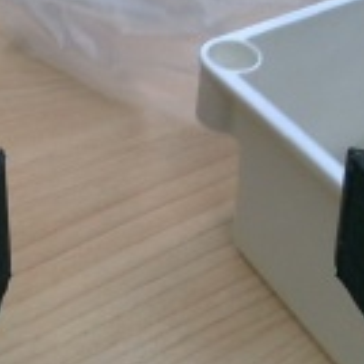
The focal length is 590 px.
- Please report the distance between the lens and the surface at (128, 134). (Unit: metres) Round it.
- about 0.27 metres
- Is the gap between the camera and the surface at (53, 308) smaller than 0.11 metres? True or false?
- false
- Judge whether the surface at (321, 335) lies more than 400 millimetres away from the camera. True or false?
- false
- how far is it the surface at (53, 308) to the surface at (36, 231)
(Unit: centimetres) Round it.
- about 3 centimetres
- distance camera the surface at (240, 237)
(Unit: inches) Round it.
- about 9 inches
